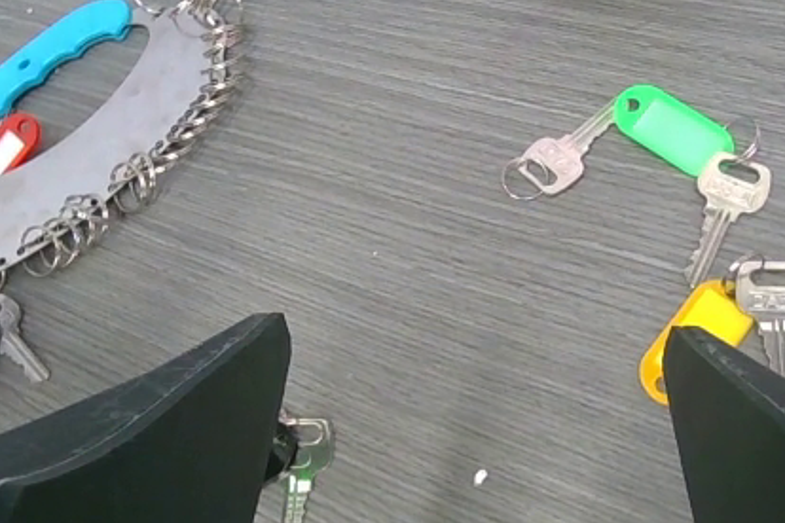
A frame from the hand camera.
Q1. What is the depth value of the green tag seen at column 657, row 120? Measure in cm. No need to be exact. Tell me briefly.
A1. 28 cm or so.

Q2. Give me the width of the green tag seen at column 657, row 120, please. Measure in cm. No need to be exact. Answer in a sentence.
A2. I'd put it at 2 cm.

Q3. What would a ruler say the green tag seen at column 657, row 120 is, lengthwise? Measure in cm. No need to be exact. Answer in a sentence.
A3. That's around 4 cm.

